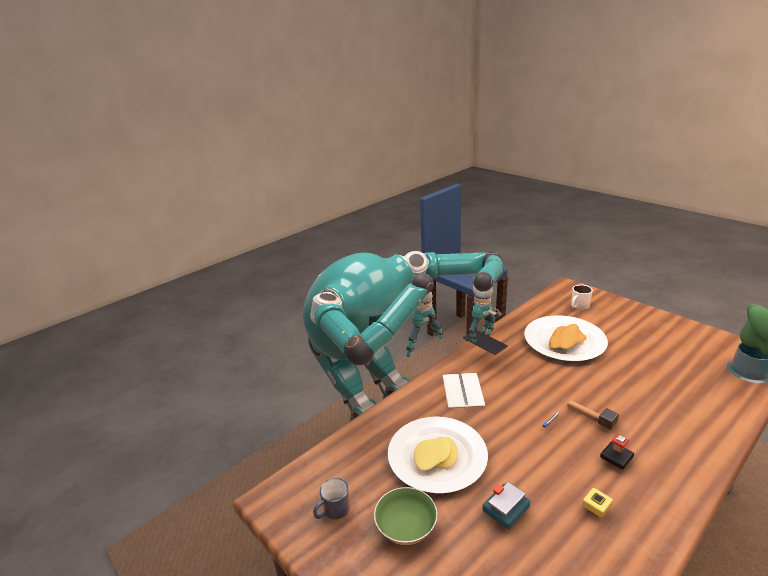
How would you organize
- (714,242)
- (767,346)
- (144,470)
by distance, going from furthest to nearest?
(714,242) > (144,470) > (767,346)

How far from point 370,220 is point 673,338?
11.867 ft

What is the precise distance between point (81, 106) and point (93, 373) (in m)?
1.829

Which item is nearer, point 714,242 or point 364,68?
point 714,242

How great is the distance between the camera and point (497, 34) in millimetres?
5812

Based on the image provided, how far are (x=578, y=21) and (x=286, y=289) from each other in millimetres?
3916

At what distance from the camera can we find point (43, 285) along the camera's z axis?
12.320 feet

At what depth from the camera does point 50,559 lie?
7.192 feet

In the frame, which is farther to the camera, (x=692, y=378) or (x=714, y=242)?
(x=714, y=242)

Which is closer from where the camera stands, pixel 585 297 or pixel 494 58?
pixel 585 297

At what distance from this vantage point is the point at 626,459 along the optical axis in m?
1.526

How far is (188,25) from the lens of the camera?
152.16 inches

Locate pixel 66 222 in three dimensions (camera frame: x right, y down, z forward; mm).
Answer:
(-2288, -472, 3727)

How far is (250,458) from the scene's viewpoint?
2.601 m

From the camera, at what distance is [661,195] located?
516.9cm

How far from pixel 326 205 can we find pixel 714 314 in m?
3.511

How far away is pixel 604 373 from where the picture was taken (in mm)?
1919

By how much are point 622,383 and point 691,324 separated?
54.6 cm

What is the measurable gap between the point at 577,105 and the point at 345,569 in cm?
534.8

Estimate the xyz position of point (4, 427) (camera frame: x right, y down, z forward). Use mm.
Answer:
(-2151, 791, 2931)

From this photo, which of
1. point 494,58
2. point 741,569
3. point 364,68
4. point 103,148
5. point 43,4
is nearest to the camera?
point 741,569

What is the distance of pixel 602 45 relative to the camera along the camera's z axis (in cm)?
504.4

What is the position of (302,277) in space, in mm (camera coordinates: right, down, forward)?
(-680, -88, 4312)
